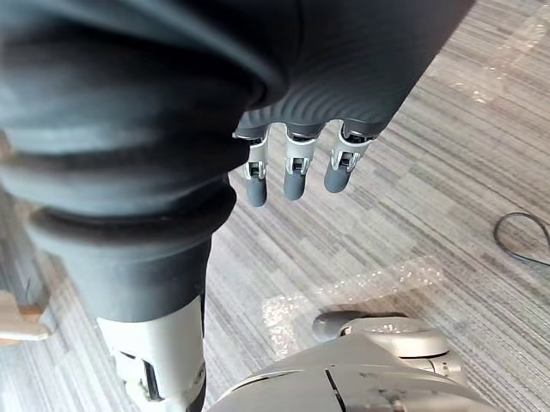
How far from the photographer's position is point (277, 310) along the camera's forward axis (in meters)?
0.60

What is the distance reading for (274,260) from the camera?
2.048 ft

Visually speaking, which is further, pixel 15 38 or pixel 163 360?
pixel 163 360

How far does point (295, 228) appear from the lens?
624mm

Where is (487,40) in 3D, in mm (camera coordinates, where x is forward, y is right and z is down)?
(587, 506, -408)

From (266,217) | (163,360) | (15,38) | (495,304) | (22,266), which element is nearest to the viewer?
(15,38)

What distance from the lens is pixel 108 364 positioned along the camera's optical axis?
28.28 inches

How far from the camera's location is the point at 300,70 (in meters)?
0.06

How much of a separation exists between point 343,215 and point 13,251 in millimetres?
1235

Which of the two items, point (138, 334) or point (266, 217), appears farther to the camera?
point (266, 217)

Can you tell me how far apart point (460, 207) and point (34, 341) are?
1.28 meters

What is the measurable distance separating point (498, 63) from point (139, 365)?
0.83 meters

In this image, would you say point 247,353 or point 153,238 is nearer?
point 153,238

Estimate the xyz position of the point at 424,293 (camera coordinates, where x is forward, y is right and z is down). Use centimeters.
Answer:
(51.3, 30.7, 15.0)

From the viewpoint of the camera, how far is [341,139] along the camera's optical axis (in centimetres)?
14.0

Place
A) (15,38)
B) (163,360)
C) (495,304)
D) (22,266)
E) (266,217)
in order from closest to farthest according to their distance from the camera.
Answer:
(15,38)
(163,360)
(495,304)
(266,217)
(22,266)

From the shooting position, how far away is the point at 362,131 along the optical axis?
0.11 metres

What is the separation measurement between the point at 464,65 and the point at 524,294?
50.4 centimetres

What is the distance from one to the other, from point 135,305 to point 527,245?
658 millimetres

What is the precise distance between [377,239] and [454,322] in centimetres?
20.2

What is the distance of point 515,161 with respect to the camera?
51.4cm

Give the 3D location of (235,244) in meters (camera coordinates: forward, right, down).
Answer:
(0.671, -0.084, 0.070)

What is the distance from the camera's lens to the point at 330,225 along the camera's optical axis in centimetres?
59.8
